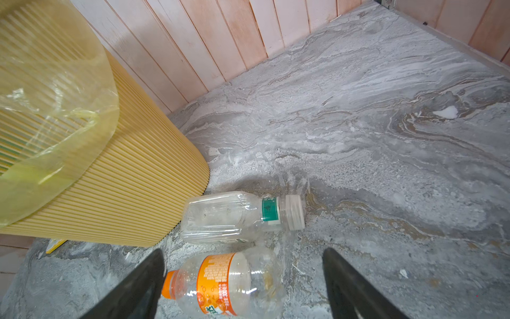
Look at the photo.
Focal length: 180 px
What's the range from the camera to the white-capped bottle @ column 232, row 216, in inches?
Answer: 9.0 in.
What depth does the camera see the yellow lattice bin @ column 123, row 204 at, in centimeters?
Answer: 24.5 cm.
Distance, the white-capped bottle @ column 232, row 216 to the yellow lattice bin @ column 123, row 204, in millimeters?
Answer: 153 mm.
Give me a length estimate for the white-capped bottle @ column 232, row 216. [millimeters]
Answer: 165 mm.
